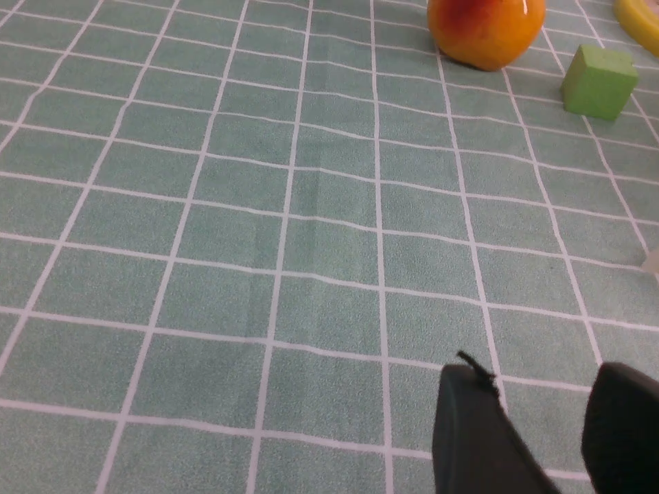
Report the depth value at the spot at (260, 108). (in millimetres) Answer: Looks like 370 millimetres.
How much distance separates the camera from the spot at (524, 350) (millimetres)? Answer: Approximately 274 millimetres.
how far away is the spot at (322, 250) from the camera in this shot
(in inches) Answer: Approximately 11.5 inches.
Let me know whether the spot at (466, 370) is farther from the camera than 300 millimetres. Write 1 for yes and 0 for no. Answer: 0
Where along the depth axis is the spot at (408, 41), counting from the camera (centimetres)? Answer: The depth is 47.1 centimetres.
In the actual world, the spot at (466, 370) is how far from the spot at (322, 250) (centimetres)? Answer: Roughly 18.4 centimetres.
